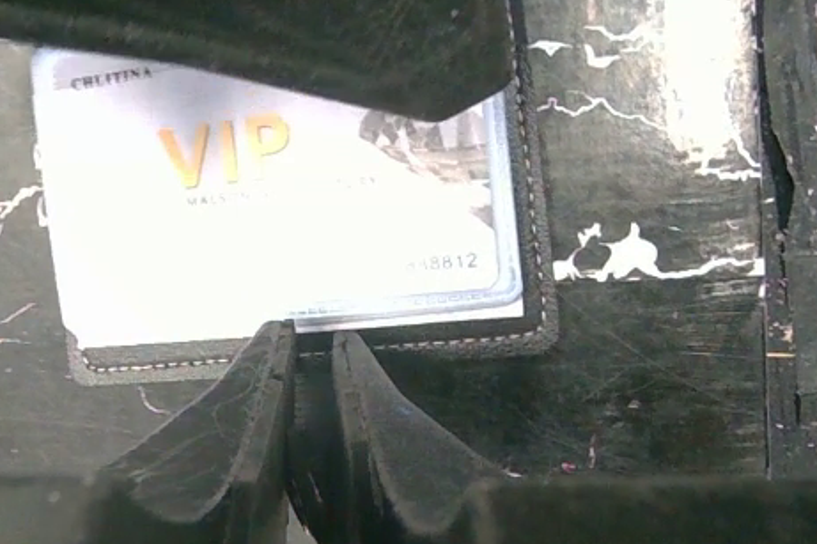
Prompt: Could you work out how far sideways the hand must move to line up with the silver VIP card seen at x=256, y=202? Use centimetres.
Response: About 1.1 centimetres left.

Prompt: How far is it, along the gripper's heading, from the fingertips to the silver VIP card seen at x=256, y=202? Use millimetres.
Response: The silver VIP card seen at x=256, y=202: 23 millimetres.

